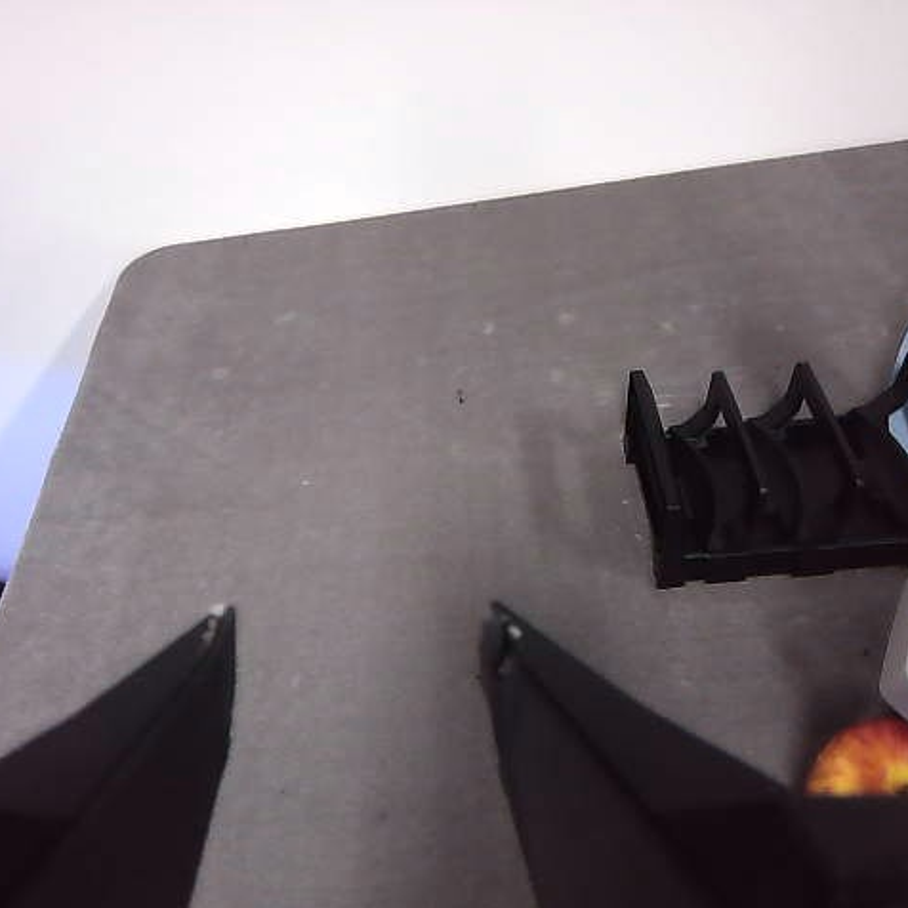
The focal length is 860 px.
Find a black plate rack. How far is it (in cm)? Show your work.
Location: (720, 506)
Edge pixels: (787, 389), (800, 573)
Apparent size = √((800 - 787)² + (573 - 389)²) = 184 px
True size ≈ 12.4 cm
Depth = focal length · true size / apparent size = 860 · 12.4 / 184 = 58.0 cm
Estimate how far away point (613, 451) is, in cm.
62.8
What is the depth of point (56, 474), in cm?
71.2
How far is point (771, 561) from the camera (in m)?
0.532
